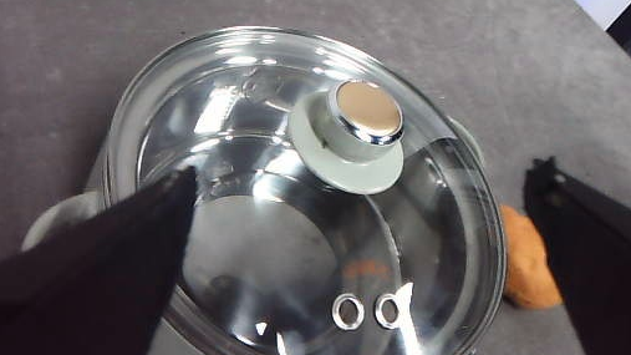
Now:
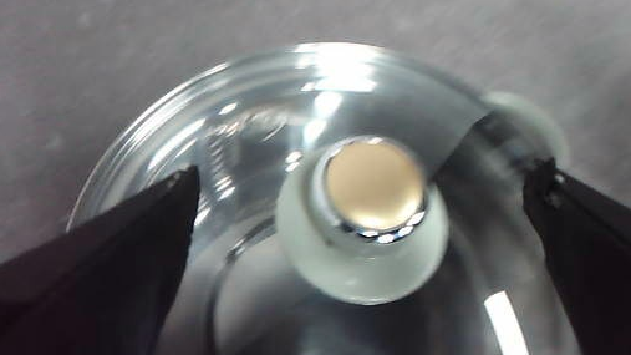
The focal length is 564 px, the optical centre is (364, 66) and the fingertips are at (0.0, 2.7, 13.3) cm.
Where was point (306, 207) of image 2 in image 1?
[312, 122]
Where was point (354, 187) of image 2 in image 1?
[355, 107]
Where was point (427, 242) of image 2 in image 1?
[390, 165]
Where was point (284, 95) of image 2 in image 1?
[288, 67]
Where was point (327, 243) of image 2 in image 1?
[323, 144]
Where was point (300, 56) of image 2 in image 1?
[307, 42]
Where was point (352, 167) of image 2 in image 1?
[356, 95]
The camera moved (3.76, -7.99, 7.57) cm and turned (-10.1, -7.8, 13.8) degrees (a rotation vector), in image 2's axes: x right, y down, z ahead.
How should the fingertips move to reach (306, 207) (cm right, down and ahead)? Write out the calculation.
In image 1: (312, 122)
Lens distortion: small
Without the rotation = (312, 122) rotated by (10.1, 7.8, -13.8) degrees = (391, 25)
Parallax in y = 25 − 207 = -182 px
Pixels from centre = 25 − 66 = -41 px
Depth = (focal length × move down − pixels from centre × move ahead) / parallax = (564 × (-7.99) − (-41) × 7.57) / (-182) = (-4506.36 − (-310.37)) / (-182) = -4195.99 / (-182) = 23.1 cm
Right of the camera = (x − centre x) × depth / focal length = (306 − 364) × 23.1 / 564 = -2.4 cm
Down from the camera = (y − centre y) × depth / focal length = (207 − 66) × 23.1 / 564 = 5.8 cm
From the fingertips = (right, down, depth) − fingertips = (-2.4, 5.8, 23.1) − (0.0, 2.7, 13.3) = (-2.4, 3.1, 9.8) cm
Between the fingers? no
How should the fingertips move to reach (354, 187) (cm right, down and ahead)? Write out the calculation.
In image 1: (355, 107)
Lens distortion: small
Without the rotation = (355, 107) rotated by (10.1, 7.8, -13.8) degrees = (430, 0)
Parallax in y = 0 − 187 = -187 px
Pixels from centre = 0 − 66 = -66 px
Depth = (focal length × move down − pixels from centre × move ahead) / parallax = (564 × (-7.99) − (-66) × 7.57) / (-187) = (-4506.36 − (-499.62)) / (-187) = -4006.74 / (-187) = 21.4 cm
Right of the camera = (x − centre x) × depth / focal length = (354 − 364) × 21.4 / 564 = -0.4 cm
Down from the camera = (y − centre y) × depth / focal length = (187 − 66) × 21.4 / 564 = 4.6 cm
From the fingertips = (right, down, depth) − fingertips = (-0.4, 4.6, 21.4) − (0.0, 2.7, 13.3) = (-0.4, 1.9, 8.1) cm
Between the fingers? no
